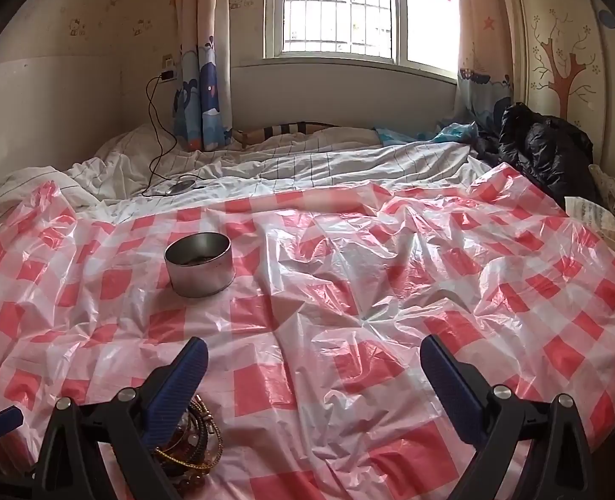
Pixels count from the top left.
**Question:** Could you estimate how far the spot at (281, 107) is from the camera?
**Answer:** Its depth is about 1096 millimeters.

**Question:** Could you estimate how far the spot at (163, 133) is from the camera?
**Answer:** Its depth is about 898 millimeters.

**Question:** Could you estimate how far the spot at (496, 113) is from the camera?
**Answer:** Its depth is about 922 millimeters.

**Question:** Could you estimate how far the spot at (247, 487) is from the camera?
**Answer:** Its depth is about 127 millimeters.

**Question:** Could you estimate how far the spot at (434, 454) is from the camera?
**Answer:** Its depth is about 131 millimeters.

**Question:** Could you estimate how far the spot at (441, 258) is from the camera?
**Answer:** Its depth is about 365 millimeters.

